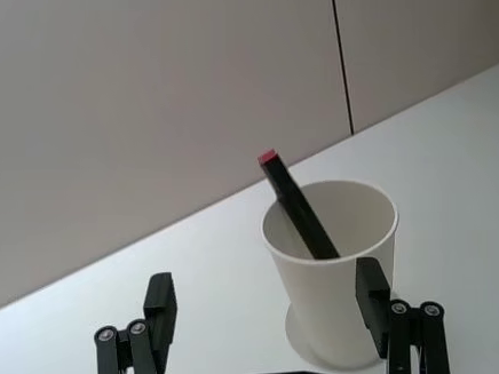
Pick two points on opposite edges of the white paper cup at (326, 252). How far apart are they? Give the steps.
Physical span ≈ 12.5 cm
Endpoints: (316, 355), (334, 181)
Apparent span = √((334 - 316)² + (355 - 181)²) = 175 px
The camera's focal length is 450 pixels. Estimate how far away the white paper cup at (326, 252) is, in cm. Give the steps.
Distance = focal length × physical span / apparent span = 450 × 12.5 / 175 = 32.1 cm
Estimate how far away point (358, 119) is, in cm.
60.9
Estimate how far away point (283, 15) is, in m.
0.51
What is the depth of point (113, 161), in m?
0.47
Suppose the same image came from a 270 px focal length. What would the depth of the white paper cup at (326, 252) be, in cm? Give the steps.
Distance = focal length × physical span / apparent span = 270 × 12.5 / 175 = 19.3 cm
